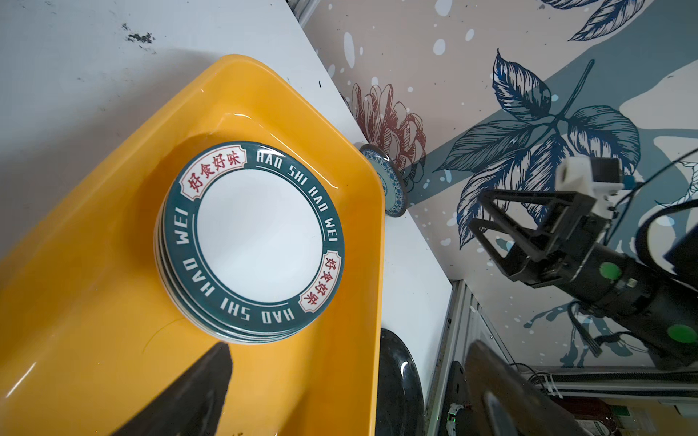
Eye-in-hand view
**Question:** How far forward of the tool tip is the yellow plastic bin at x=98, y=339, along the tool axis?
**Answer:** Approximately 1.9 inches

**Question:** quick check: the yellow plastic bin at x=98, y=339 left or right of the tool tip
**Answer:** Left

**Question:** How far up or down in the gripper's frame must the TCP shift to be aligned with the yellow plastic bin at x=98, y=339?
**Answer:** 2.3 inches down

